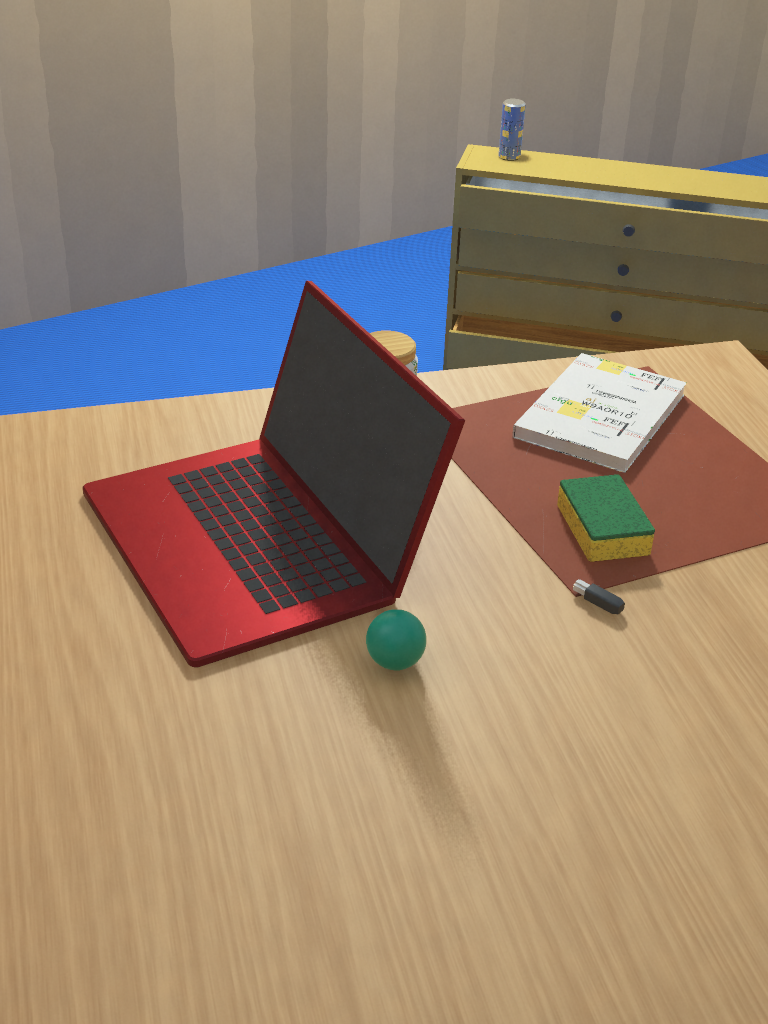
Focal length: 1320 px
need distance the ball at pixel (396, 639) to the laptop at pixel (290, 498)
Measure in centimeters. Just the number.
29
Please tell me the depth of the sponge at pixel (605, 518) as seen from the camera. Measure in centimeters. Just the number.
139
Estimate the distance that separates the book at pixel (600, 412) and the point at (171, 113). Measure in centimeters. Just the number.
239
